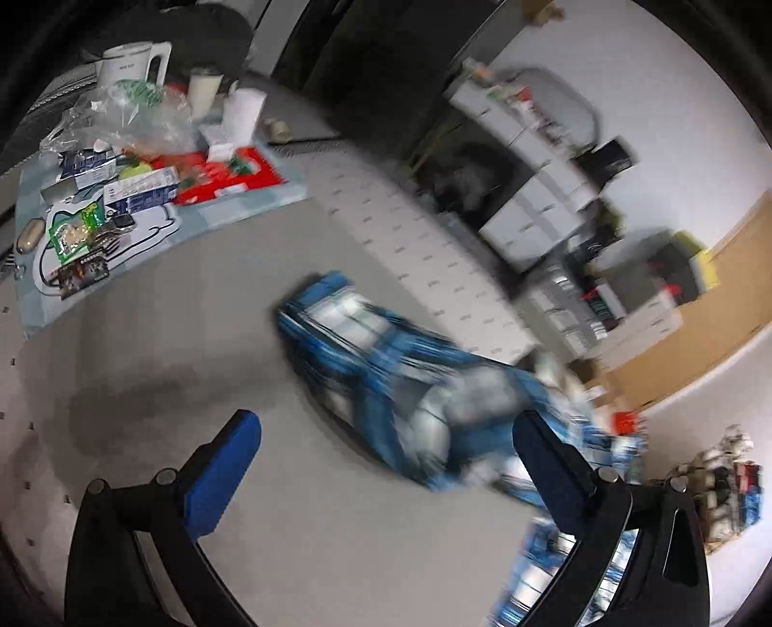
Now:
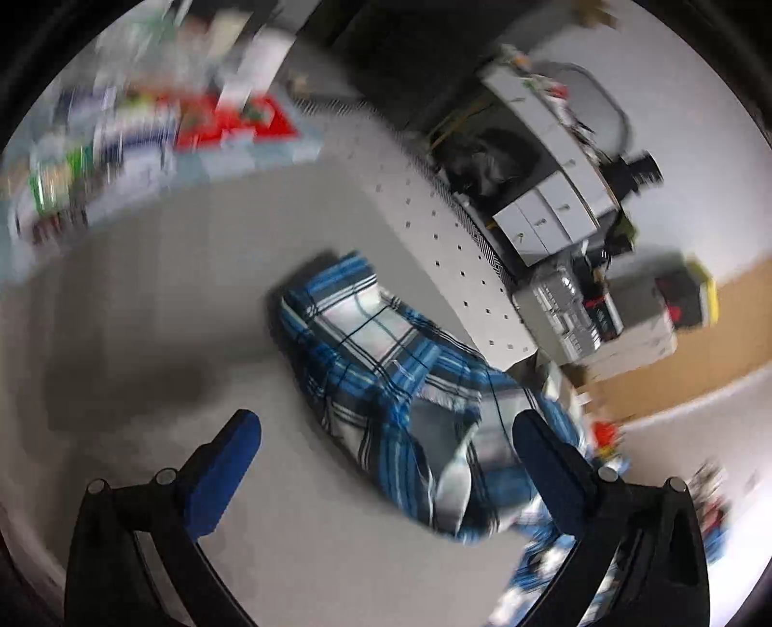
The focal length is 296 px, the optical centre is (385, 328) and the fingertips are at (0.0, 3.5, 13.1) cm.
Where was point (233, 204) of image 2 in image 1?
[235, 249]
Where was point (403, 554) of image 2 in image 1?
[405, 523]
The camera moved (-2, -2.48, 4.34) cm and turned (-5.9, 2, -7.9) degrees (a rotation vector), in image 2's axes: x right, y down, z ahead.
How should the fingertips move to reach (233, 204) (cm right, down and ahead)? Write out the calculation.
In image 1: (235, 249)
Lens distortion: too large to triangulate
Depth by eye ≈ 15.9 cm
Right of the camera ≈ -9.7 cm
Down from the camera ≈ -7.9 cm
Offset = (right, down, depth) − fingertips = (-9.7, -7.9, 15.9) − (0.0, 3.5, 13.1) = (-9.7, -11.4, 2.8) cm
Between the fingers? no
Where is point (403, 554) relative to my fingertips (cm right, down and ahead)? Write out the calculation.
In image 1: (405, 523)
Lens distortion: too large to triangulate
Depth by eye ≈ 13.7 cm
Right of the camera ≈ 1.0 cm
Down from the camera ≈ 13.3 cm
Offset = (right, down, depth) − fingertips = (1.0, 13.3, 13.7) − (0.0, 3.5, 13.1) = (1.0, 9.8, 0.6) cm
Between the fingers? no
